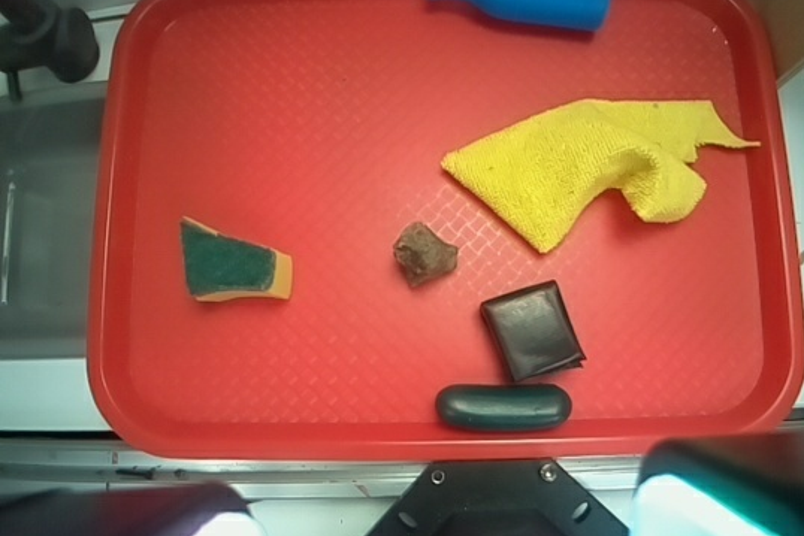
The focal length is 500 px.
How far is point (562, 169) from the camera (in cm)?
25.8
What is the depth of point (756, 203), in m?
0.287
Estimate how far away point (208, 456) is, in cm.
26.5
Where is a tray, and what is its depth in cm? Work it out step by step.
Location: (135, 172)
Opposite edges: (97, 214), (791, 203)
Apparent size = √((791 − 97)² + (214 − 203)²) = 694 px
True size ≈ 40.8 cm
Distance = focal length × true size / apparent size = 500 × 40.8 / 694 = 29.4 cm
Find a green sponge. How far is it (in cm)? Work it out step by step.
Location: (233, 265)
Opposite edges: (184, 260), (290, 260)
Apparent size = 290 − 184 = 106 px
True size ≈ 5.5 cm
Distance = focal length × true size / apparent size = 500 × 5.5 / 106 = 25.9 cm
